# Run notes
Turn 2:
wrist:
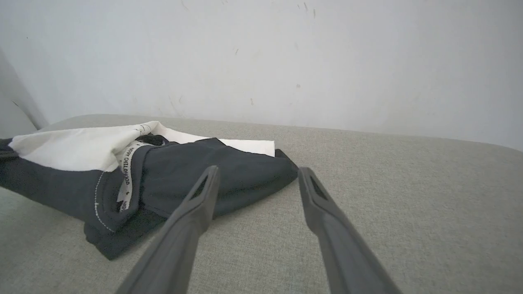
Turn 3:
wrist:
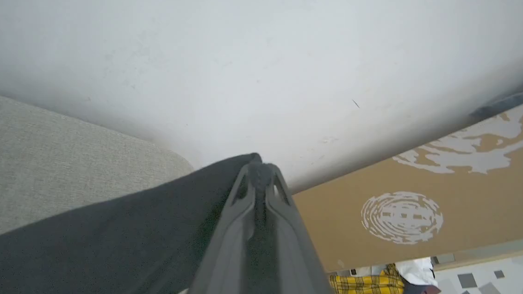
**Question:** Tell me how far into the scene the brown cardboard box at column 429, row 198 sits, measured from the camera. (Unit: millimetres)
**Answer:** 519 millimeters

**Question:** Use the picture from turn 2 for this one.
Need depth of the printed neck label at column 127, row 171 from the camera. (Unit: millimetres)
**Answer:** 217 millimeters

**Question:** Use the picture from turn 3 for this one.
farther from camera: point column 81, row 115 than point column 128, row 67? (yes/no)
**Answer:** yes

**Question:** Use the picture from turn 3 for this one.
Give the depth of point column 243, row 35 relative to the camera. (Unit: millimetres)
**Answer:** 314 millimeters

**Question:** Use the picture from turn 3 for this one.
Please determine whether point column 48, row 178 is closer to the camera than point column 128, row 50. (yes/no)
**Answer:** yes

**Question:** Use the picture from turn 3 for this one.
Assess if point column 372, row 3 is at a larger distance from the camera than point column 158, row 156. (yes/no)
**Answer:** no

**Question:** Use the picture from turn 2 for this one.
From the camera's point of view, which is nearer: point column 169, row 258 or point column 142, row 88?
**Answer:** point column 169, row 258

